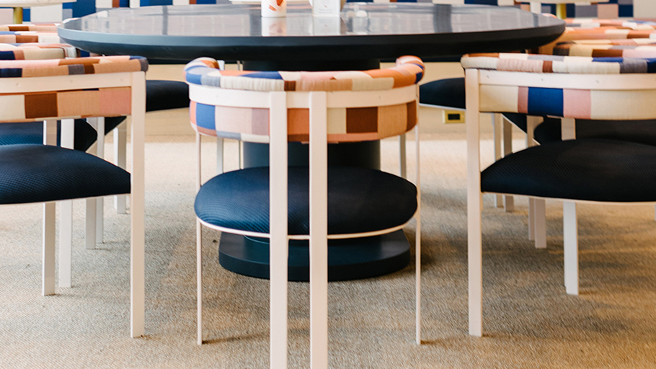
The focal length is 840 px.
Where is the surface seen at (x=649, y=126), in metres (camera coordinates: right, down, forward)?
(0.92, -0.17, 2.42)

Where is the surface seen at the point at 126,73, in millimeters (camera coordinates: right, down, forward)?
(-442, -244, 1832)

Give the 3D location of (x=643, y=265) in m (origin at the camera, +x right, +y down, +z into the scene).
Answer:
(0.92, 0.24, 2.49)

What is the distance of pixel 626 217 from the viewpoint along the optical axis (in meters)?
3.05

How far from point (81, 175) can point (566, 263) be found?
1.26m

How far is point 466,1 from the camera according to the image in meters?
5.16

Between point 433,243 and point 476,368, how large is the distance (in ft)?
3.18

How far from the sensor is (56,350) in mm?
1858

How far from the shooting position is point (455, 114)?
5051 millimetres

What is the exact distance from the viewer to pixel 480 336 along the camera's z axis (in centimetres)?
194

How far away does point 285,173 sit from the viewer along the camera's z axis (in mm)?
1567

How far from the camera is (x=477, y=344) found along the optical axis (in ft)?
6.25

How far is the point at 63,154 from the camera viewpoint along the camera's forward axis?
1.98 metres

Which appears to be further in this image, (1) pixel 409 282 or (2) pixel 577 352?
(1) pixel 409 282

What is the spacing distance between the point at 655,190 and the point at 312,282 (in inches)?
30.2

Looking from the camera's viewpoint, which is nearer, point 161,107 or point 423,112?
point 161,107

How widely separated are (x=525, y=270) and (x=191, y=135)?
2959 mm

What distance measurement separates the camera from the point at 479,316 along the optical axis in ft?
6.39

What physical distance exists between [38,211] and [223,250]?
100 centimetres

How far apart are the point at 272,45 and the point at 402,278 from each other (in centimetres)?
85

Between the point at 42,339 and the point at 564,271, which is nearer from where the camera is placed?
the point at 42,339

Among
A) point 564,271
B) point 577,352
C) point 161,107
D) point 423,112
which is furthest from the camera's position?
point 423,112

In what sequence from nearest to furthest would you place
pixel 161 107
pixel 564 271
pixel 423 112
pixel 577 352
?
pixel 577 352, pixel 564 271, pixel 161 107, pixel 423 112
